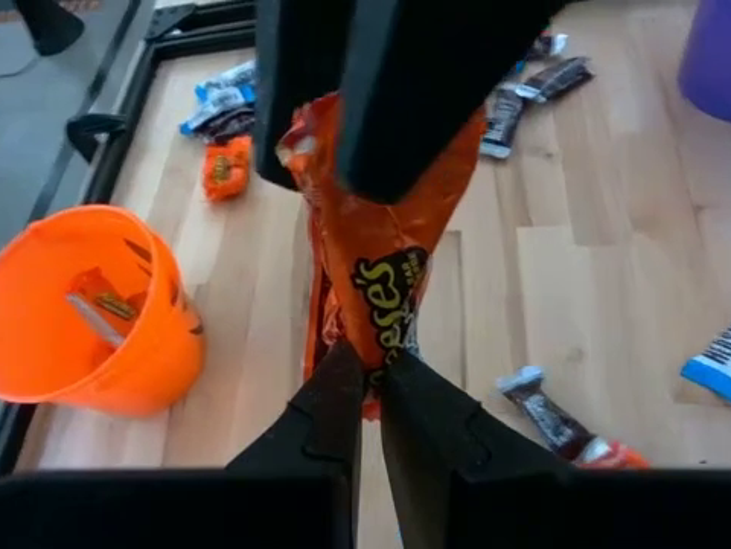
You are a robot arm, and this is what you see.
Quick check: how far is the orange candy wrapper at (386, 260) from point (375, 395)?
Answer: That's roughly 2.7 centimetres.
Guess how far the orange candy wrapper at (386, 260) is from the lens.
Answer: 8.8 centimetres from the camera.
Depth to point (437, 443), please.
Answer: Its depth is about 6.5 centimetres.
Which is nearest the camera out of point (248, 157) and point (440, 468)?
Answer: Pretty sure it's point (440, 468).
